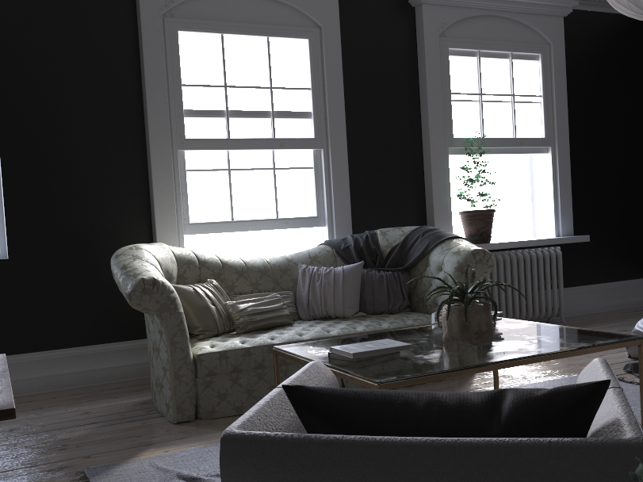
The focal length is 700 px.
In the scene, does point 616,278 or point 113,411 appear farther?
point 616,278

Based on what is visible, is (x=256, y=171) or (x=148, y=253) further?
(x=256, y=171)

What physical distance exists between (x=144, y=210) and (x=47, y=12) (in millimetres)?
1731

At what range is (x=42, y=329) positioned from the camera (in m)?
5.57

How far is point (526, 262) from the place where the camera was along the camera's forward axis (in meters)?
7.24

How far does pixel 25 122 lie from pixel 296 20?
8.32 ft

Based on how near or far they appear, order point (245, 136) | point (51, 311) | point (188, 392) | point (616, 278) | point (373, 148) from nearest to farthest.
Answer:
point (188, 392)
point (51, 311)
point (245, 136)
point (373, 148)
point (616, 278)

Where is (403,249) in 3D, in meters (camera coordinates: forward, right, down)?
(5.86, 0.68, 0.07)

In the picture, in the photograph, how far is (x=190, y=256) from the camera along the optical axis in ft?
17.7

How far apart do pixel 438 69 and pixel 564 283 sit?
9.31 feet

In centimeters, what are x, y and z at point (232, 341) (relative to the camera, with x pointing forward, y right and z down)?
(469, -59, 67)

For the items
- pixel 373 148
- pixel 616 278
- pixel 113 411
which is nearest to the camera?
pixel 113 411

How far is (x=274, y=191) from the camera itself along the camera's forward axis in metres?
6.40

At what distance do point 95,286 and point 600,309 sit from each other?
562 centimetres

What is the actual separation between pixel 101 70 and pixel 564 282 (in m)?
5.37

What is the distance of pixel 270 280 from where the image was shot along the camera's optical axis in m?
5.67

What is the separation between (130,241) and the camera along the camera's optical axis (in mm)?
5872

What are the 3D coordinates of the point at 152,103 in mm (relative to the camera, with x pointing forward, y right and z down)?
(5831, -1396, -1136)

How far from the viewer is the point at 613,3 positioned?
13.6 ft

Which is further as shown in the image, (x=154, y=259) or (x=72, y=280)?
(x=72, y=280)

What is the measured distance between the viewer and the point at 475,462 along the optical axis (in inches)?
44.5

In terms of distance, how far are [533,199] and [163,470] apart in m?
5.92

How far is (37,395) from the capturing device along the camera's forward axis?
5.46 metres
